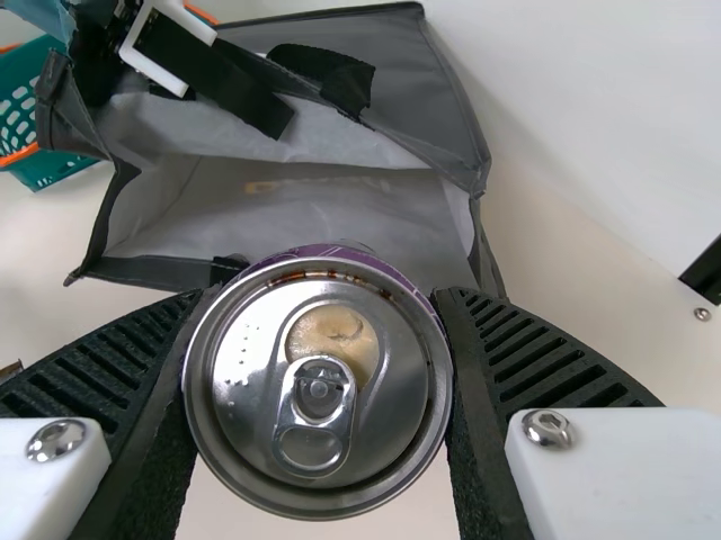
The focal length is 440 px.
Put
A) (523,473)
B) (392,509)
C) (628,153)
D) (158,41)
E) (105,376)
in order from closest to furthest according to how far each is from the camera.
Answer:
(523,473) → (105,376) → (158,41) → (392,509) → (628,153)

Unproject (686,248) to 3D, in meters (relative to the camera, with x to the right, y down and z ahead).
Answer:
(0.302, -0.020, 0.406)

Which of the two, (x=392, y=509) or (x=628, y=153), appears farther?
(x=628, y=153)

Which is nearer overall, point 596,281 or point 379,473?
point 379,473

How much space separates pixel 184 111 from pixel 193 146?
24mm

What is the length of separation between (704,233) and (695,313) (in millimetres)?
78

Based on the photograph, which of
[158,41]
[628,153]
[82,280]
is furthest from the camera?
[82,280]

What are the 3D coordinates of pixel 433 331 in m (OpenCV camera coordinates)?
(0.015, 0.013, 0.092)

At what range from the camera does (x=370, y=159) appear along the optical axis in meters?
0.299

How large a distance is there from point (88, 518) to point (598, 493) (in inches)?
2.63

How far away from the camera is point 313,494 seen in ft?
0.302

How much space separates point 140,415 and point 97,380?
1.2 cm

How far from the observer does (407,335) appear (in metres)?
0.092

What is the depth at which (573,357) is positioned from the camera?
8.5cm

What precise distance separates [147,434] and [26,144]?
62.1 cm

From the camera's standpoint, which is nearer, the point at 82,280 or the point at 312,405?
the point at 312,405

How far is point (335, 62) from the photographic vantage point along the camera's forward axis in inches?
10.80

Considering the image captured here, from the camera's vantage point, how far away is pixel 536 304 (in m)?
0.427

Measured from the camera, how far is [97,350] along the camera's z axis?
0.086 meters

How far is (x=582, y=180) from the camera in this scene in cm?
46.1

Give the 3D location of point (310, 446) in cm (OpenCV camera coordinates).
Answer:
(-1.0, 3.5, 8.8)

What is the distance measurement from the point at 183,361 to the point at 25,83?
59.2 cm

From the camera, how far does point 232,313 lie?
0.305ft
